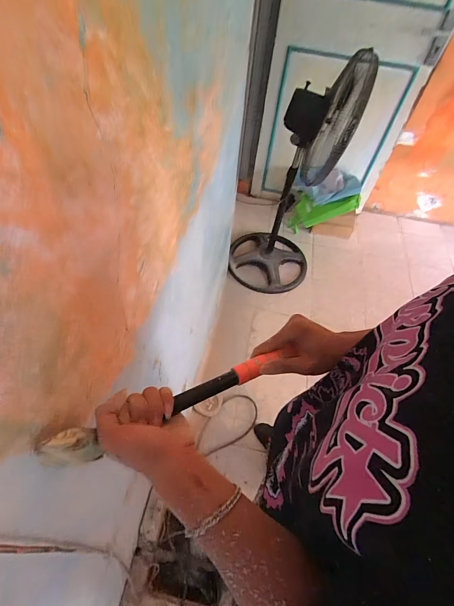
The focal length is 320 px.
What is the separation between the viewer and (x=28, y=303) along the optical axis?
216 millimetres

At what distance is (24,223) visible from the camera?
0.637ft

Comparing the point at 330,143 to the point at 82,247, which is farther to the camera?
the point at 330,143

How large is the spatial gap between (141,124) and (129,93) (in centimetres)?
4.1

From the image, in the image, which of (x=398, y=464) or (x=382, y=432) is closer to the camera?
(x=398, y=464)

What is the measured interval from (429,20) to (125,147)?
171.2 cm

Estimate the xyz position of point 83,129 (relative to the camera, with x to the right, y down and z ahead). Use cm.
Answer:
(-10.2, -12.4, 22.6)

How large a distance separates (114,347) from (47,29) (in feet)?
0.98

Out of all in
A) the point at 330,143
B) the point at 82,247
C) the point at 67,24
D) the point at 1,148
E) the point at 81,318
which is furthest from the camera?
the point at 330,143

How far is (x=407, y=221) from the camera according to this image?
2.34 meters

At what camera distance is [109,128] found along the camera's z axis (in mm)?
263

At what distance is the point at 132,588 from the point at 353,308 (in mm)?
1636

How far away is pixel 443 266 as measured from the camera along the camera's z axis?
2.28 meters

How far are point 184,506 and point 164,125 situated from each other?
419 millimetres

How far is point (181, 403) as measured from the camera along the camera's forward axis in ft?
1.17

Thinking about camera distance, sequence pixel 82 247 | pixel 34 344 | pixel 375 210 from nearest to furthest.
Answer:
pixel 34 344
pixel 82 247
pixel 375 210

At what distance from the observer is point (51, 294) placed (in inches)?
9.43

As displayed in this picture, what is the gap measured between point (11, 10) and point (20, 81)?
0.092 feet

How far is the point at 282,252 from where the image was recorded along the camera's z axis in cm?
203.0

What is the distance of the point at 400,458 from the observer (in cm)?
16.9

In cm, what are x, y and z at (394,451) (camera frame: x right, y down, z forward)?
(9.3, 8.2, 17.6)

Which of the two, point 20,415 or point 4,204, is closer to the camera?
point 4,204

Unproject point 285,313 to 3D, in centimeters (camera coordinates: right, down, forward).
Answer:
(32.7, 5.6, 175.4)
